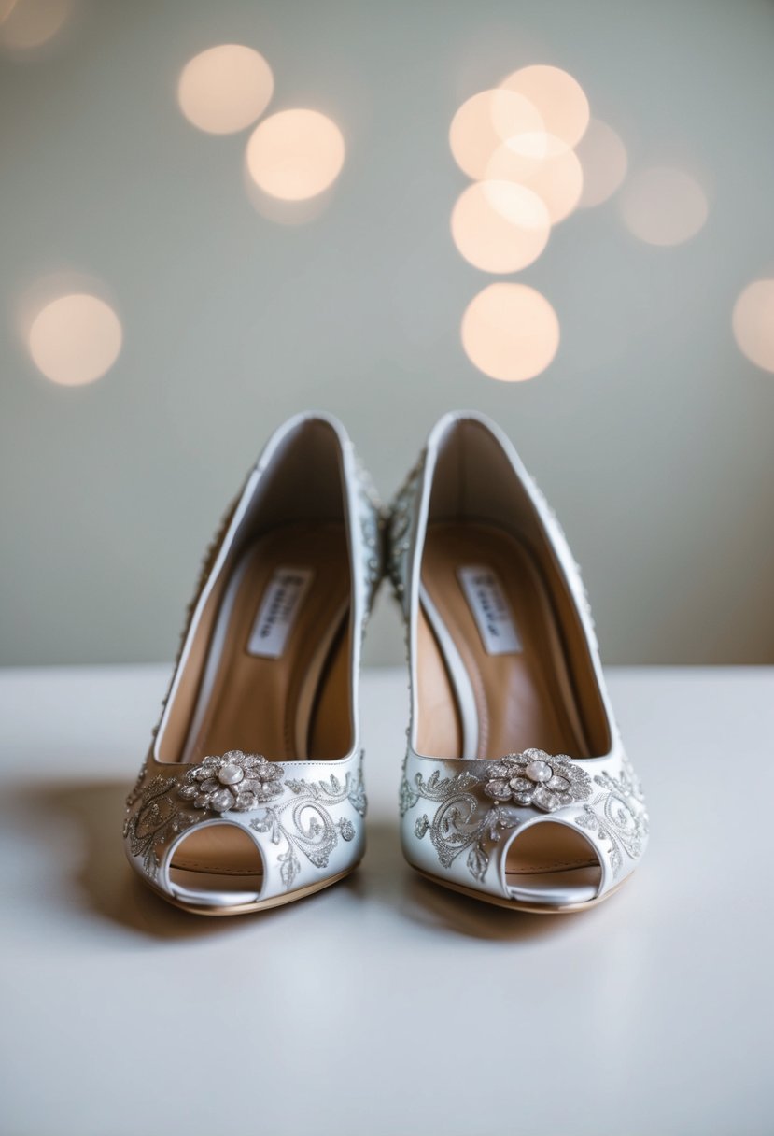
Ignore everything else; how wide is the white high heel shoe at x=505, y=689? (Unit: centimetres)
~6.4 cm
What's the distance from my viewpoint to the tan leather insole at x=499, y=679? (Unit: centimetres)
~38.1 cm
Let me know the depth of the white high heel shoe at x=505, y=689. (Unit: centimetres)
~37.7 cm
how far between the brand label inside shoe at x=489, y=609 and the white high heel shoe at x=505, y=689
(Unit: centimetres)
~3.5 cm
